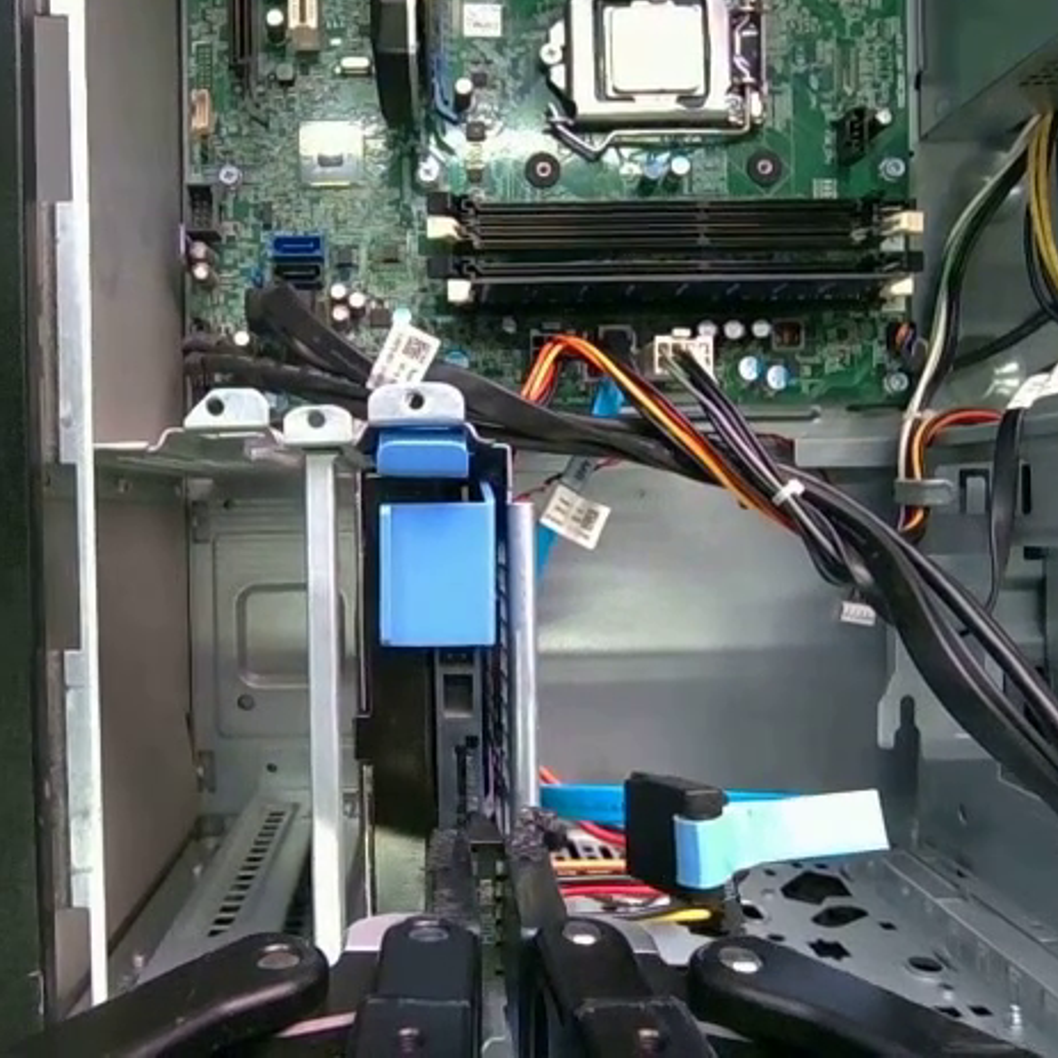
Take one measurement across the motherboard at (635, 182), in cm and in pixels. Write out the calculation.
Actual size ≈ 24.3 cm
Edges: (188, 182), (908, 182)
Apparent size = 908 - 188 = 720 px
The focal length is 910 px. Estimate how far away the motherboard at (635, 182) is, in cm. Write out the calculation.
Depth = focal length * actual size / apparent size = 910 * 24.3 / 720 = 30.7 cm
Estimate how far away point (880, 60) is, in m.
0.304
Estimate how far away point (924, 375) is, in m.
0.294
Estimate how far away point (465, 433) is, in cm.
16.6
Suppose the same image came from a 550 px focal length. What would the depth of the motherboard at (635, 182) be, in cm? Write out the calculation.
Depth = focal length * actual size / apparent size = 550 * 24.3 / 720 = 18.6 cm
